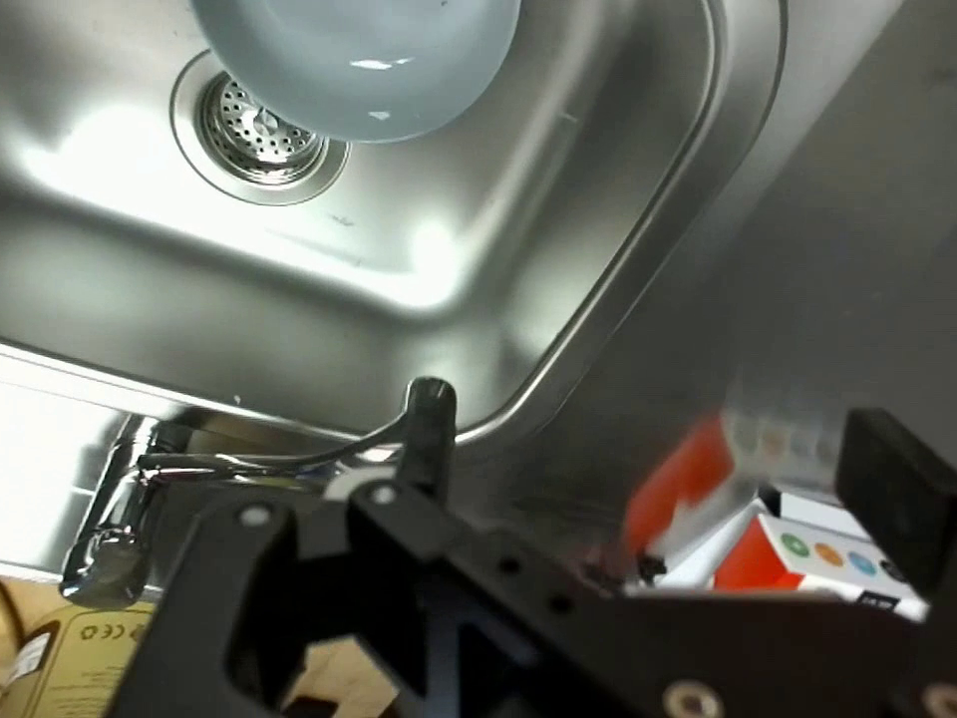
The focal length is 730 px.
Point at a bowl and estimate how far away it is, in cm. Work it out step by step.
Pixel: (377, 71)
Endpoints: (227, 71), (497, 71)
Apparent span = 497 - 227 = 270 px
Actual span ~ 16.8 cm
Depth = focal length * actual span / apparent span = 730 * 16.8 / 270 = 45.4 cm
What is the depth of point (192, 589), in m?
0.093
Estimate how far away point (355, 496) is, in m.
0.115
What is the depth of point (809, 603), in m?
0.096
